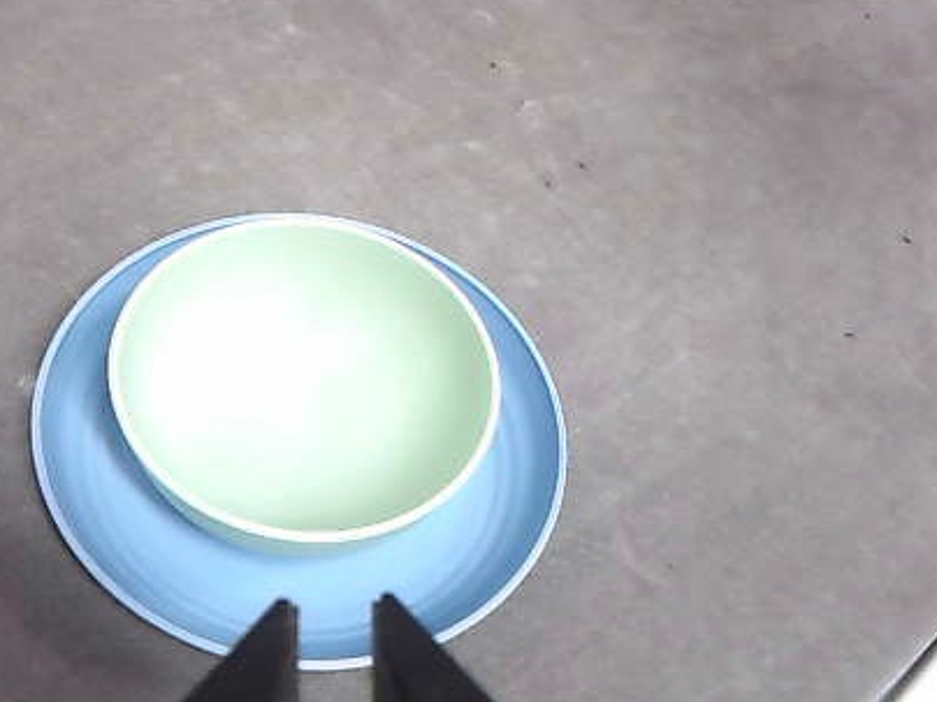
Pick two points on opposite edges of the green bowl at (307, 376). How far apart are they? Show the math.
Real span ≈ 14.2 cm
Edges: (118, 419), (491, 345)
Apparent span = √((491 − 118)² + (419 − 345)²) = 380 px
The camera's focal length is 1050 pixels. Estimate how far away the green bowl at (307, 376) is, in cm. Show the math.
Distance from the camera = focal length × real span ÷ apparent span = 1050 × 14.2 ÷ 380 = 39.2 cm
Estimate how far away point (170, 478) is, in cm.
38.5
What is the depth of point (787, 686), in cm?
38.6
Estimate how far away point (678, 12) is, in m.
0.617
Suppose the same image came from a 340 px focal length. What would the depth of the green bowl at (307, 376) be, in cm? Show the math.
Distance from the camera = focal length × real span ÷ apparent span = 340 × 14.2 ÷ 380 = 12.7 cm
